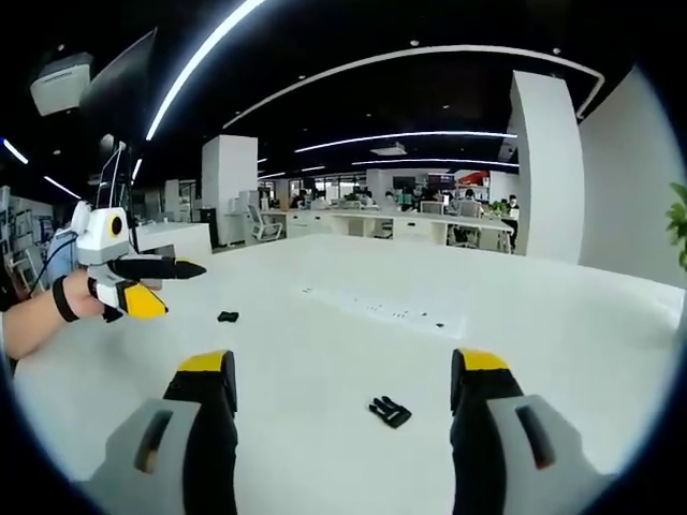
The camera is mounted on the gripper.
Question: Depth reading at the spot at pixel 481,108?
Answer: 8.6 ft

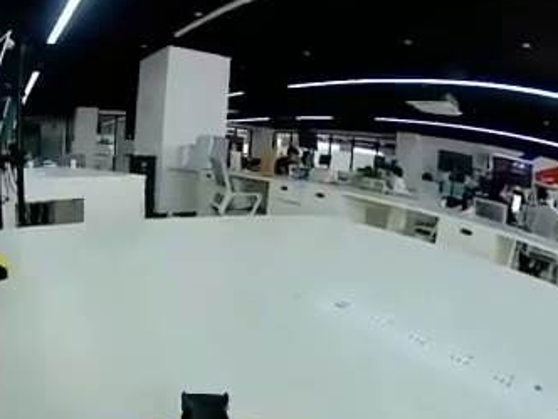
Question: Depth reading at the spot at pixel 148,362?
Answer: 0.7 ft

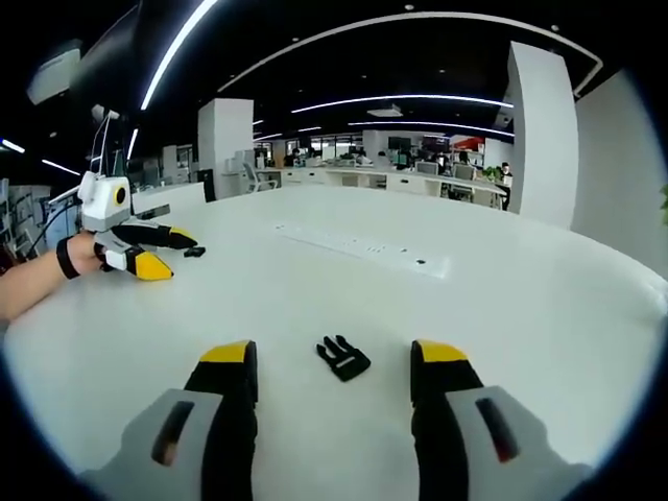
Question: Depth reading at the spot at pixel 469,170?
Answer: 9.2 ft

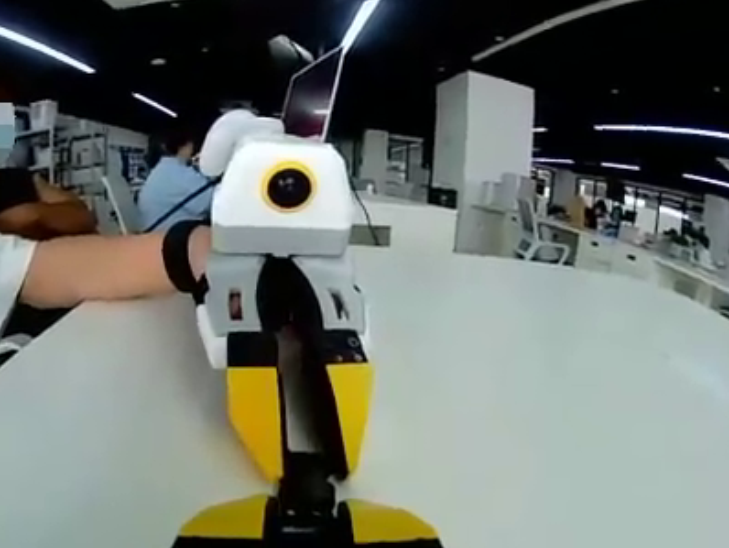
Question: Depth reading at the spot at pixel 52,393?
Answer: 0.5 ft

